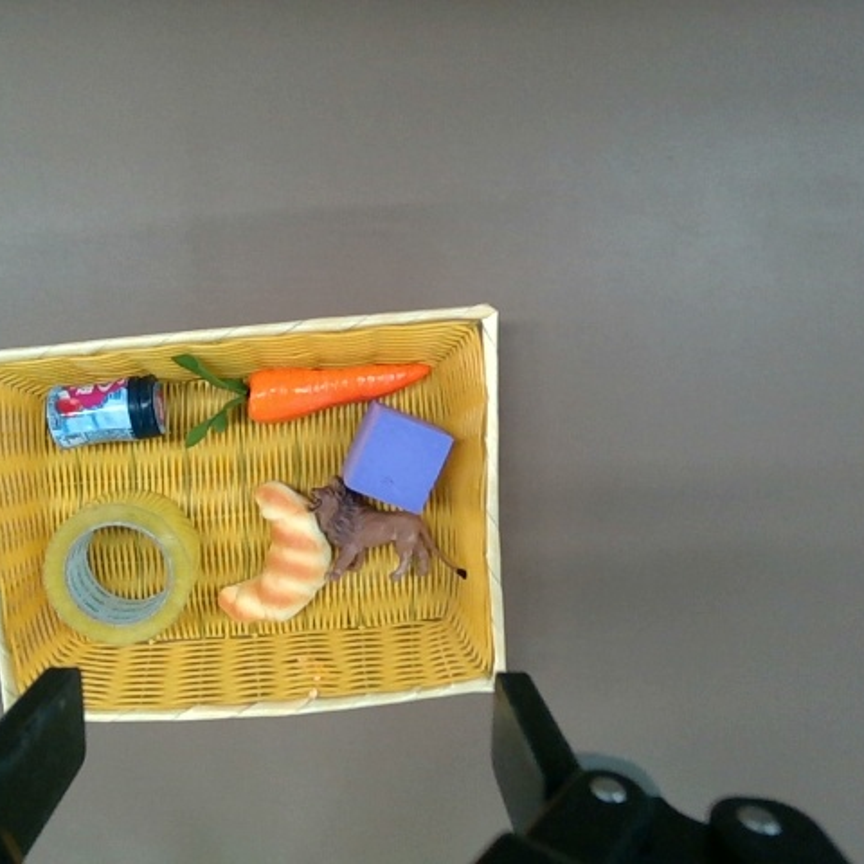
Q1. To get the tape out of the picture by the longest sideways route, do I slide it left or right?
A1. right

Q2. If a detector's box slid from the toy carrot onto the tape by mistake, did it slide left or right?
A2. left

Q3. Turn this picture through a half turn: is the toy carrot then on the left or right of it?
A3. right

